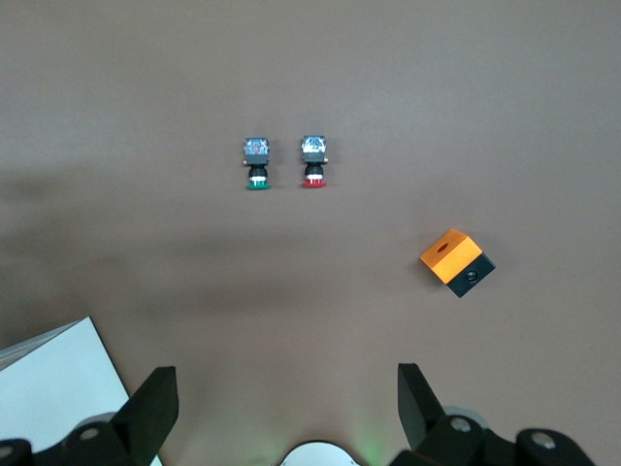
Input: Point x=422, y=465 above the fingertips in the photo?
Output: no
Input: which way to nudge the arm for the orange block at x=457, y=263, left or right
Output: right
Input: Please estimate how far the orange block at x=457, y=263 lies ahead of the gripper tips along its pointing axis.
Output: 38.4 cm
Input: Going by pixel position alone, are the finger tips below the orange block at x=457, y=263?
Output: yes
